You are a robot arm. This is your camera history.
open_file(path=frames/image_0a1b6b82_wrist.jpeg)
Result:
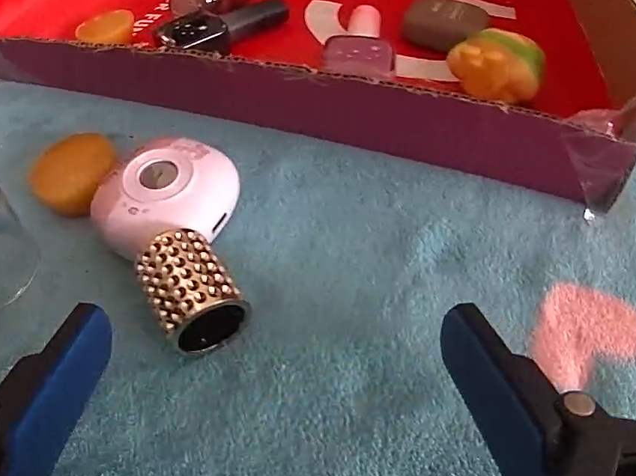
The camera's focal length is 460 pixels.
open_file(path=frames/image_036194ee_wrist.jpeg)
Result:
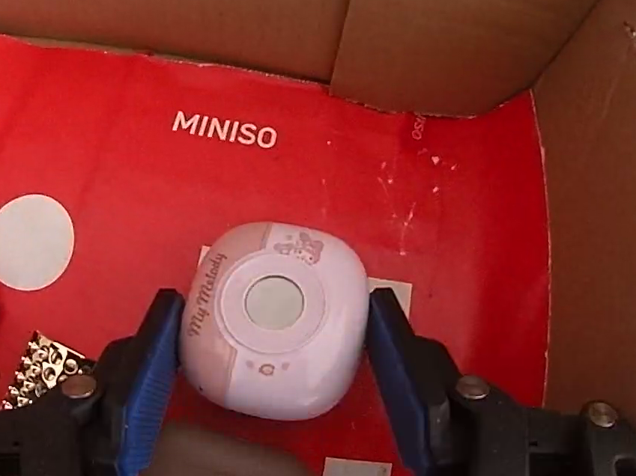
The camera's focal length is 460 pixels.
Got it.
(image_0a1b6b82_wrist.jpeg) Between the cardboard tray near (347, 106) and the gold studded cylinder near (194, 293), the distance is 9 cm.
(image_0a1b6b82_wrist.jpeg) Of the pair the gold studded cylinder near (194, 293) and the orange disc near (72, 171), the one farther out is the orange disc.
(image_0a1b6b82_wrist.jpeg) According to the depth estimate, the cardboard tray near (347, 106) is 16 cm from the camera.
